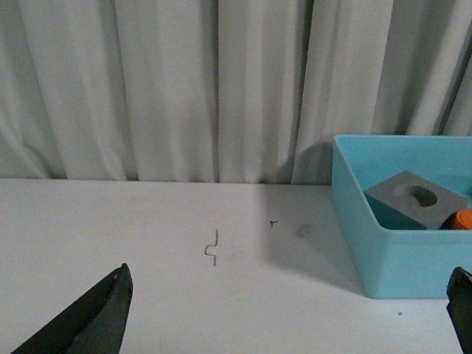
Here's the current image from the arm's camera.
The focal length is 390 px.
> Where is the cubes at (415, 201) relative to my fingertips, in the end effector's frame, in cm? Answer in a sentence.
It's 19.4 centimeters to the right, 17.4 centimeters down and 31.7 centimeters forward in the gripper's frame.
